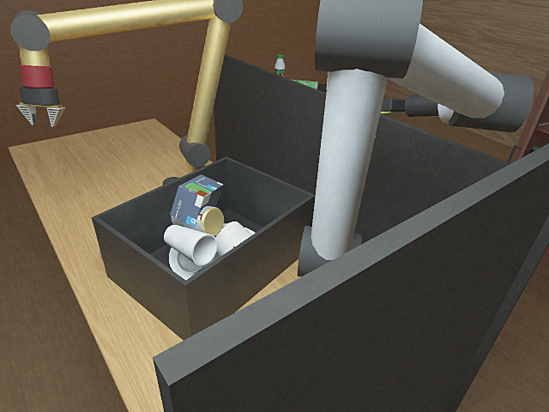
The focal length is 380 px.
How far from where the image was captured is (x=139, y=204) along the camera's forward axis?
2.904 feet

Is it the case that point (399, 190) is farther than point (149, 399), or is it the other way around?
point (399, 190)

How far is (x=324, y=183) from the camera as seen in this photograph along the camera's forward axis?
555mm

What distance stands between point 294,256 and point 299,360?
688mm

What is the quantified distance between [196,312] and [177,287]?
70 mm

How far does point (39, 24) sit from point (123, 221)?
1.436ft

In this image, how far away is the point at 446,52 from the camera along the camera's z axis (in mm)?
485

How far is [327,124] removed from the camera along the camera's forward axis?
19.62 inches

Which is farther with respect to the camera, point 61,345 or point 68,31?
point 61,345

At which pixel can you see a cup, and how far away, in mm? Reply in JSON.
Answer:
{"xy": [187, 242], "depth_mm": 809}

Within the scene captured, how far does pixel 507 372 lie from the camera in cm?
156.6

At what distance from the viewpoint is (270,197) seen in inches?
39.96

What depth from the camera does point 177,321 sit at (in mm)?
742

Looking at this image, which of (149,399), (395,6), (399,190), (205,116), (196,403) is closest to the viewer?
(196,403)

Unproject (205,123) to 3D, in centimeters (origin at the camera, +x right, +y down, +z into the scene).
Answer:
(-18.6, -22.3, 103.8)

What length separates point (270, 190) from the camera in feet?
3.294

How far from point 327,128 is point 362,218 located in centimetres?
87.5

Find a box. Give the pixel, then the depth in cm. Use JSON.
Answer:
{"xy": [195, 198], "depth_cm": 83.1}

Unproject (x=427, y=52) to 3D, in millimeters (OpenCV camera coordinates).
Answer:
(182, -182, 457)
